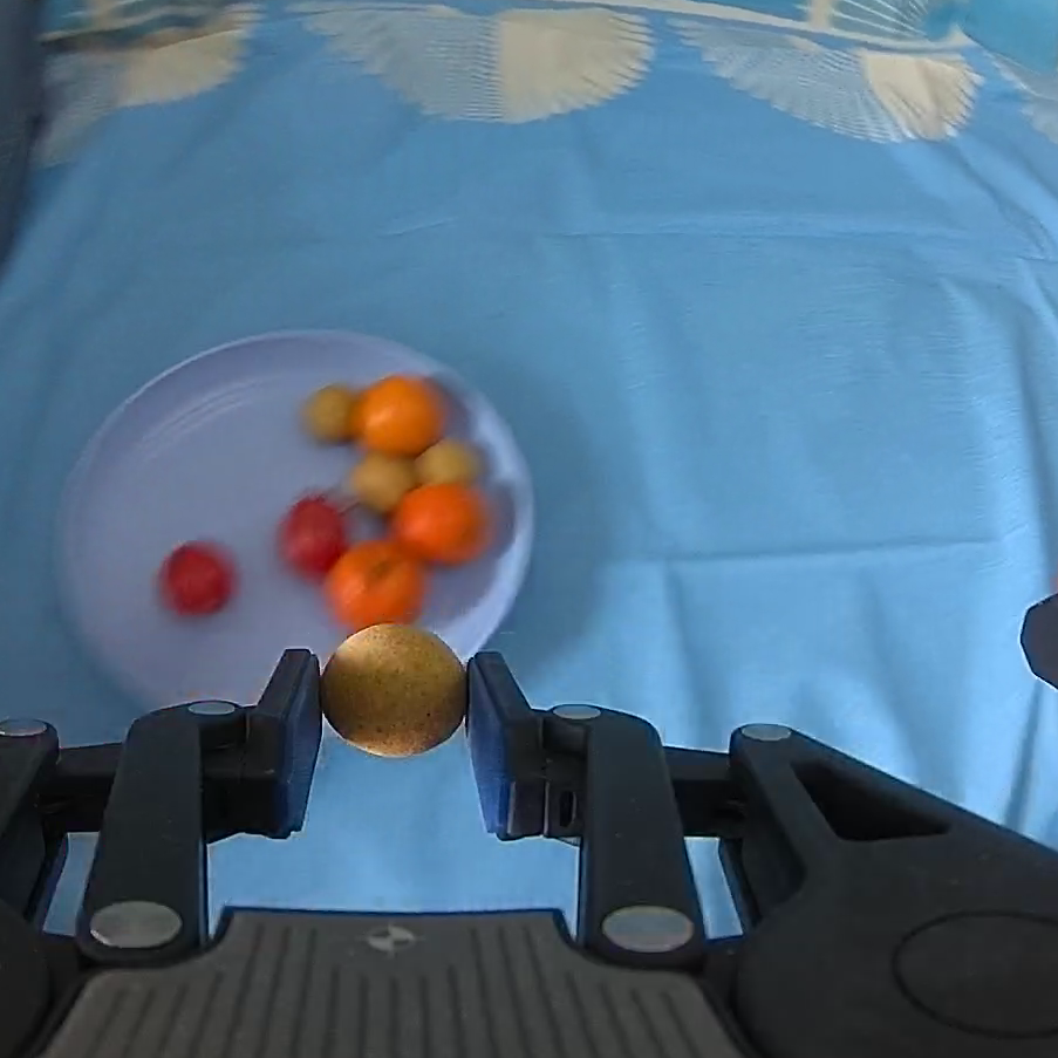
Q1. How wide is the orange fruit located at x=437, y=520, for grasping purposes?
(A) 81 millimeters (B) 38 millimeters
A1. B

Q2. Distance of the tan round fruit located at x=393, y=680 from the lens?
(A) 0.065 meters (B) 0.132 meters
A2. B

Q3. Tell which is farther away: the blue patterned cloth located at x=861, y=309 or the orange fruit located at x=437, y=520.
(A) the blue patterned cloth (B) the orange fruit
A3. A

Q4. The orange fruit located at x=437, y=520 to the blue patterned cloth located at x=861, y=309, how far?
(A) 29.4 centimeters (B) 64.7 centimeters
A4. A

